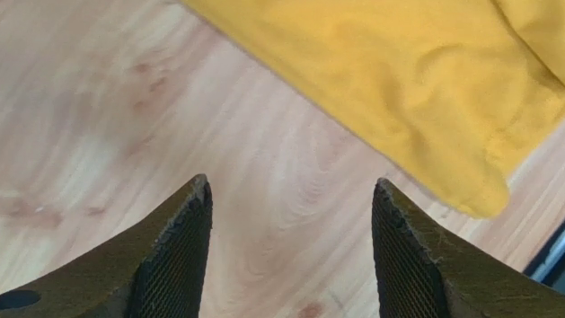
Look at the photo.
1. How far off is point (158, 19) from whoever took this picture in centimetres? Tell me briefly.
Maybe 27.7 cm.
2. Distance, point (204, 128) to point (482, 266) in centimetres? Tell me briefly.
They're about 22.3 cm apart.
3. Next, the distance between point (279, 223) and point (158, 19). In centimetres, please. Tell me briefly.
About 13.0 cm, straight-line.
